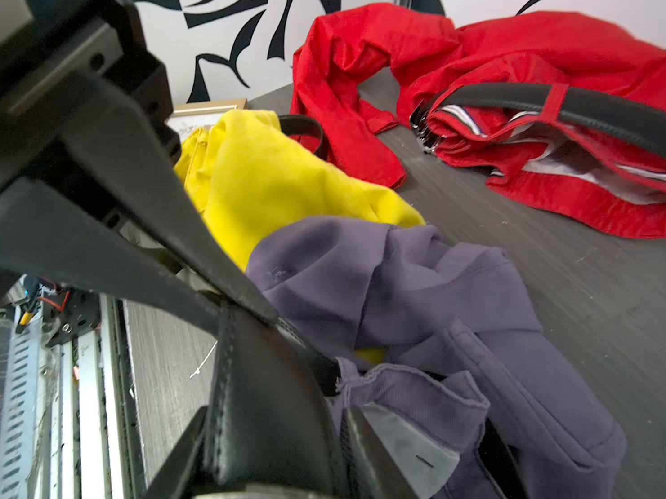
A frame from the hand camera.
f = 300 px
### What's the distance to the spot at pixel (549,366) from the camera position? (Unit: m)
0.262 m.

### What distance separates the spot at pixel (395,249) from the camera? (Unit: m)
0.277 m.

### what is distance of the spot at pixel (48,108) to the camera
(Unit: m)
0.069 m.

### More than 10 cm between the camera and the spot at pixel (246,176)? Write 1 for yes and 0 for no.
1

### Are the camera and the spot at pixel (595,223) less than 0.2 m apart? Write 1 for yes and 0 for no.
0

